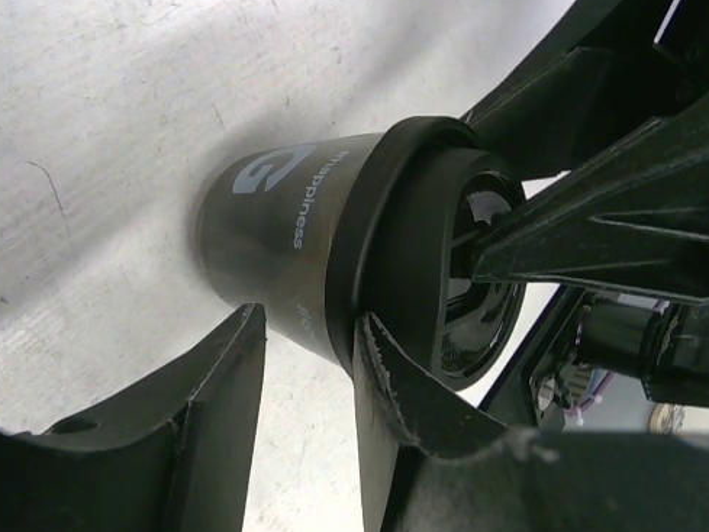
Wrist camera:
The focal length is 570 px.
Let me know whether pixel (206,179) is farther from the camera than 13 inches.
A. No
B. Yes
A. No
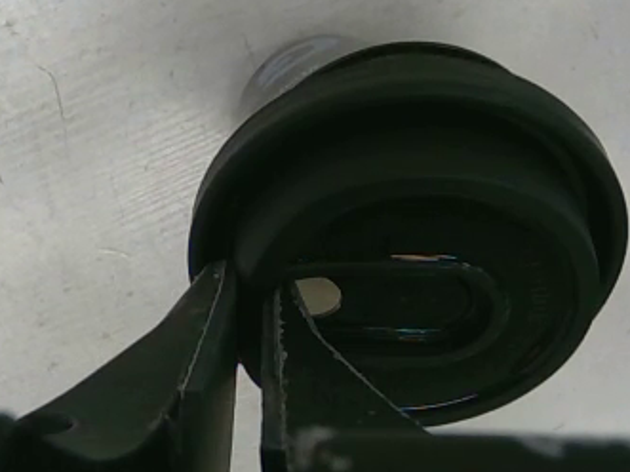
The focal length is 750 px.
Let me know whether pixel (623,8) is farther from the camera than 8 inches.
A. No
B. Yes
B. Yes
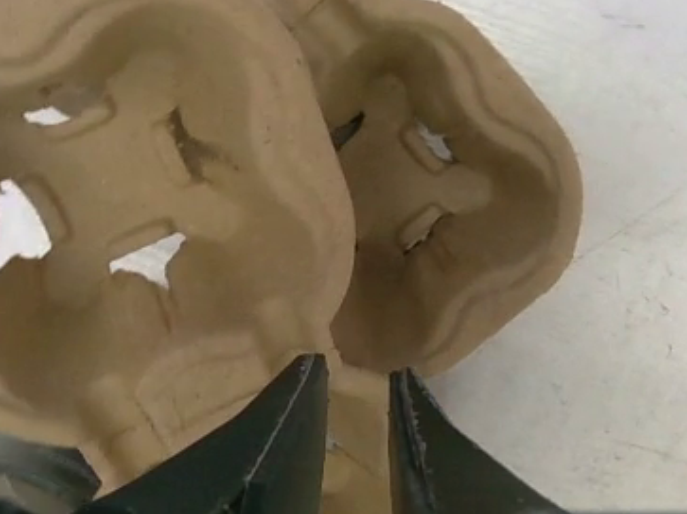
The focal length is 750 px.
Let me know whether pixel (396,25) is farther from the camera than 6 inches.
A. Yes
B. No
A. Yes
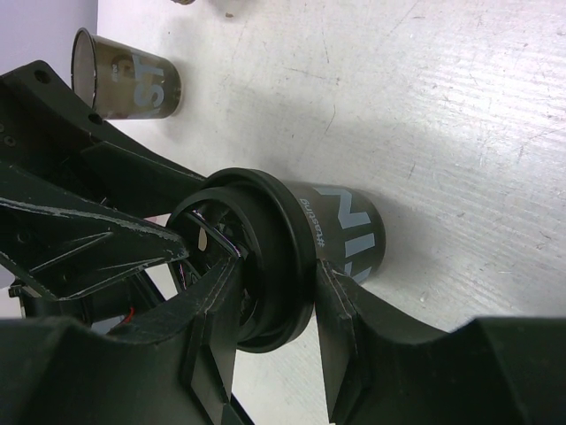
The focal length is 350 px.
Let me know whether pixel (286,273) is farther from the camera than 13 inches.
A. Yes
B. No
B. No
